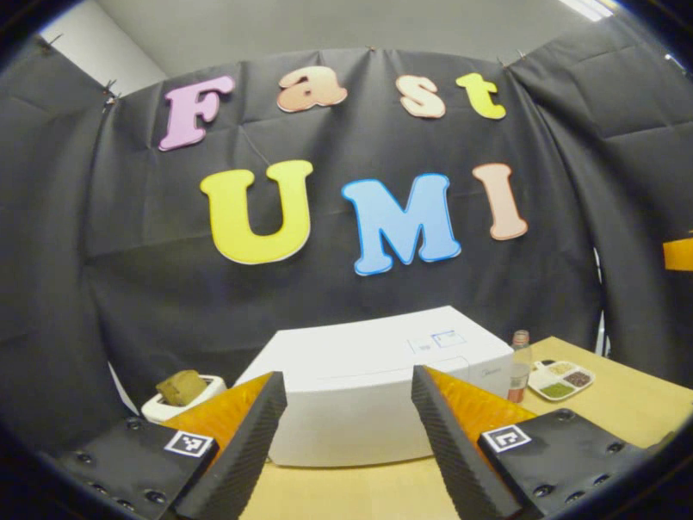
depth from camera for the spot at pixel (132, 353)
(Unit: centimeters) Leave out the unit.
64.8
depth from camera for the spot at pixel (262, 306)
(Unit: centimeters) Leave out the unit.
76.2
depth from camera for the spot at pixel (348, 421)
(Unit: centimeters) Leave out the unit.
35.5
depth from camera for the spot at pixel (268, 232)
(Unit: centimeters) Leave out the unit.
78.9
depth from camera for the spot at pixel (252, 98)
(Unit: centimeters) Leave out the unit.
79.9
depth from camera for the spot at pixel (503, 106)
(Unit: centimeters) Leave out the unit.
93.7
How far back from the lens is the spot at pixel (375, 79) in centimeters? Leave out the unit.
86.9
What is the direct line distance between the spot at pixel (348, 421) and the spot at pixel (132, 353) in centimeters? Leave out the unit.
76.5
